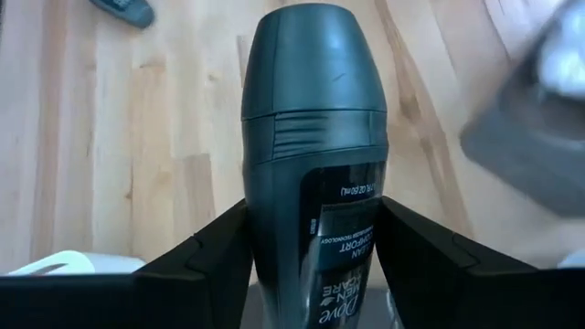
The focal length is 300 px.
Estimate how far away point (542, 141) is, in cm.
27.1
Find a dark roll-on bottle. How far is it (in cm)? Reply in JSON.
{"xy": [313, 137], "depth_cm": 7.8}
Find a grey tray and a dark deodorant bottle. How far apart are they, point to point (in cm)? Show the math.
Grey tray: pixel (539, 137), depth ~ 27.2 cm
Dark deodorant bottle: pixel (313, 155), depth ~ 7.8 cm
Gap across the image ~ 22.6 cm
Depth gap = 27.2 - 7.8 = 19.4 cm
Straight-line distance = sqrt(gap across the image**2 + depth gap**2) = sqrt(22.6**2 + 19.4**2) = 29.8 cm
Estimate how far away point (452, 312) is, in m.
0.06
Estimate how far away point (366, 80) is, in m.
0.08
